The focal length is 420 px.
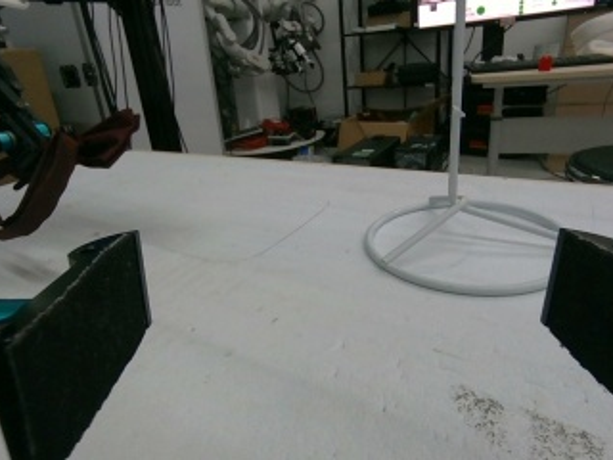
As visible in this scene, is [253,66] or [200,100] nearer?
[200,100]

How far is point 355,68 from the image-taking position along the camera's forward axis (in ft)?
11.160

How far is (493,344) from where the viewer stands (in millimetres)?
196

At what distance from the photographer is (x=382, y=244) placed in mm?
299

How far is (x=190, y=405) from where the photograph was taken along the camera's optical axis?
0.582 feet

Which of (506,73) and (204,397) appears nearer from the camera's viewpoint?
(204,397)

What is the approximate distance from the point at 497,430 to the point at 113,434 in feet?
0.490

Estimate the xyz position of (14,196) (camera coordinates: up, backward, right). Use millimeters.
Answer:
(42, -507, -362)

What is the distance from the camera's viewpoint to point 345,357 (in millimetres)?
196

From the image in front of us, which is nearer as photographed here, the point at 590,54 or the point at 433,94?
the point at 590,54

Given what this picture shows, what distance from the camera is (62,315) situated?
0.203ft

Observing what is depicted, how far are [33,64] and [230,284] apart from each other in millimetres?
2029

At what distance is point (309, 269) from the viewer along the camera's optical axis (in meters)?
0.276

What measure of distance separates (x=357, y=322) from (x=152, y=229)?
0.742 feet

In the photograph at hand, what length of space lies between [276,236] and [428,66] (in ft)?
9.403

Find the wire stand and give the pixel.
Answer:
(458,246)

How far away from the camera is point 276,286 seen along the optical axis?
0.852 feet

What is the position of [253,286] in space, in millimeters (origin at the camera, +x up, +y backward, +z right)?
(-36, -262, -33)
